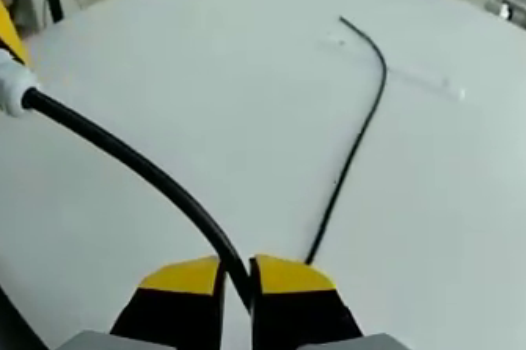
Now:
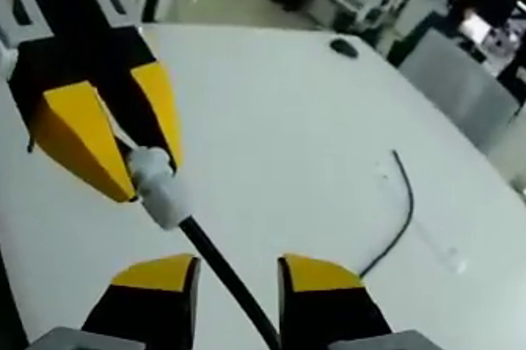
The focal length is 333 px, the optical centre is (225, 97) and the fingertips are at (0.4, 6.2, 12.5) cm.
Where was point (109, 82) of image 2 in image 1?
out of view
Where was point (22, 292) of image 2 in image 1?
[18, 292]
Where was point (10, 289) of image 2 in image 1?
[5, 295]
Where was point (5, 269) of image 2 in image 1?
out of view
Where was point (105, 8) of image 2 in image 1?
out of view
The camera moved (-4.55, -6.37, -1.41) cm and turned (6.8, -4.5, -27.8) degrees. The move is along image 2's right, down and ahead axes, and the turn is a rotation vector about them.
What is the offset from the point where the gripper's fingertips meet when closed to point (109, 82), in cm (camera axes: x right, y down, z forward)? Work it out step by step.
Same point in image 1: out of view, so can't triangulate
Estimated depth ≈ 13.1 cm
Right of the camera ≈ -4.8 cm
Down from the camera ≈ -0.6 cm
Offset = (right, down, depth) - fingertips = (-4.8, -0.6, 13.1) - (0.4, 6.2, 12.5) = (-5.2, -6.8, 0.6) cm
Between the fingers? no
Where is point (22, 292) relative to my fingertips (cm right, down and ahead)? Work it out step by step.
Same point in image 1: (18, 292)
Lens distortion: too large to triangulate
Estimated depth ≈ 22.4 cm
Right of the camera ≈ -18.6 cm
Down from the camera ≈ 17.9 cm
Offset = (right, down, depth) - fingertips = (-18.6, 17.9, 22.4) - (0.4, 6.2, 12.5) = (-19.0, 11.7, 9.9) cm
Between the fingers? no
